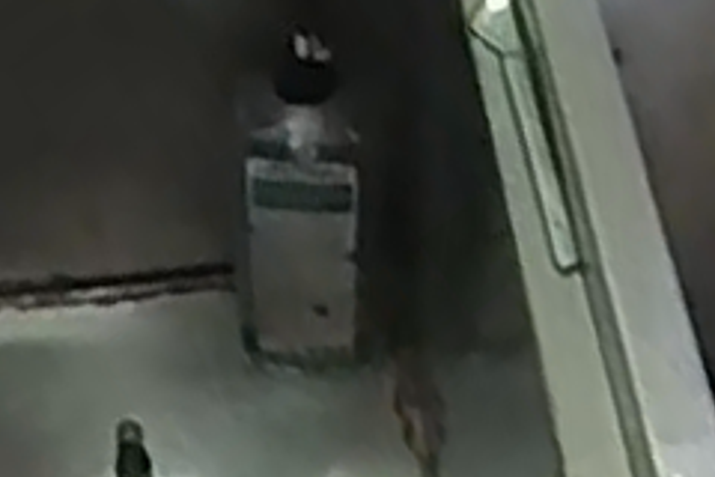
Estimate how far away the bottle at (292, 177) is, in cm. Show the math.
Edge pixels: (303, 30), (299, 365)
Actual size ≈ 20.3 cm
Size in pixels = √((303 - 299)² + (365 - 30)²) = 335 px
Focal length ≈ 1710 px
Depth = focal length · actual size / size in pixels = 1710 · 20.3 / 335 = 103.6 cm
